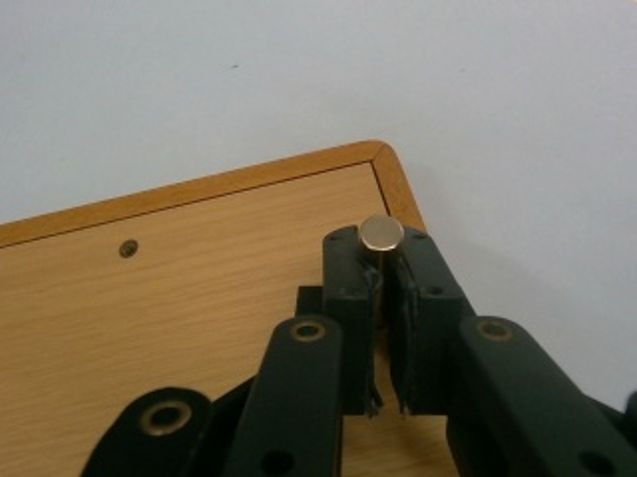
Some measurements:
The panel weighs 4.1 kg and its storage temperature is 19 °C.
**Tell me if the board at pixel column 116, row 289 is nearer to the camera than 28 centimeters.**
Yep

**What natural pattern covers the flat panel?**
Woodgrain

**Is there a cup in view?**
No, there's no cup.

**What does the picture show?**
A black two-fingered gripper holds a small shiny metal cylinder over the corner of a wooden board on a pale surface.

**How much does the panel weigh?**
4.1 kg

